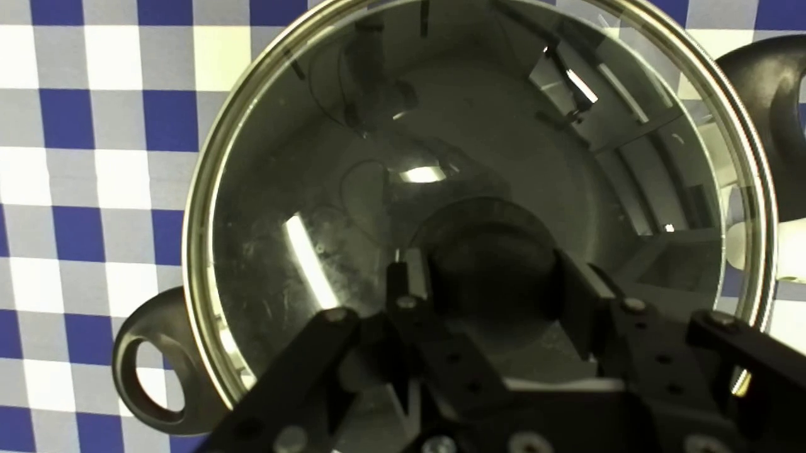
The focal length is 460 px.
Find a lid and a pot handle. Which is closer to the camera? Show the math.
Lid: at (412, 107), depth ≈ 20.2 cm
Pot handle: at (158, 323), depth ≈ 24.8 cm
Depths: 20.2 < 24.8
Closer: lid
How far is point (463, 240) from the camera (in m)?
0.15
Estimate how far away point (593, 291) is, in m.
0.14
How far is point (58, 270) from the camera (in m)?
0.37
